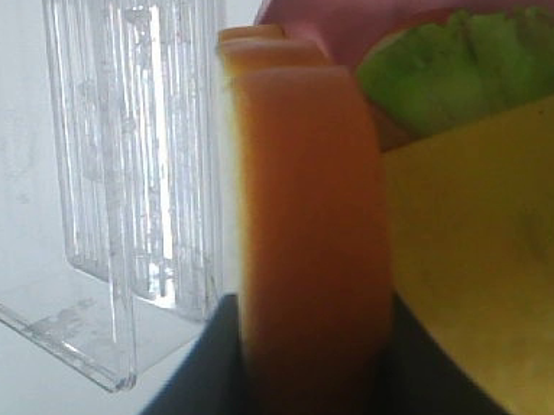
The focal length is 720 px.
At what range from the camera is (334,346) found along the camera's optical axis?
9.0cm

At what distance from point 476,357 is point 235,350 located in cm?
10.6

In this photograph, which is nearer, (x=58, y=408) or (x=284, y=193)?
(x=284, y=193)

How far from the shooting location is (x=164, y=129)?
31.4 cm

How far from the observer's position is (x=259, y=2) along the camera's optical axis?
0.852ft

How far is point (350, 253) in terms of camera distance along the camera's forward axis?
0.09 metres

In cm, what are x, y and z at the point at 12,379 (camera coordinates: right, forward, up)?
(-17.5, 49.6, -11.3)

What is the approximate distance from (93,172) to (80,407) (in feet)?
0.49

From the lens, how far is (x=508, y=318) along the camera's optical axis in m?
0.18

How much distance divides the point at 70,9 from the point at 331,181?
0.29 meters

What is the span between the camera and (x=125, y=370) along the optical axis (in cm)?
29.6

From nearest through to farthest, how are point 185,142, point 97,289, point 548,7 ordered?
point 548,7 → point 185,142 → point 97,289

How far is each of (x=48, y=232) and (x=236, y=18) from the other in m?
0.19

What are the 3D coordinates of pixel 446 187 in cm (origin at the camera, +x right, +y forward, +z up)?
(4.3, 18.3, 0.5)

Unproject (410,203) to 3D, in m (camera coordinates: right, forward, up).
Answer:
(0.035, 0.190, 0.001)

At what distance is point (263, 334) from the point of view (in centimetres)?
9.0

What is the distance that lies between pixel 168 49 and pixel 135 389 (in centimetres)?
18.1

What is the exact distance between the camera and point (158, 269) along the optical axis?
0.34 metres

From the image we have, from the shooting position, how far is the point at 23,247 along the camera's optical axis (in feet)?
1.29

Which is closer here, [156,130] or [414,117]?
[414,117]

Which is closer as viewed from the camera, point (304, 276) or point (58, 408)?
point (304, 276)

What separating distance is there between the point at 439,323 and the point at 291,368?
0.11 m

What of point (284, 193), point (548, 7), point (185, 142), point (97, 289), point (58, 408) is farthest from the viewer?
point (58, 408)
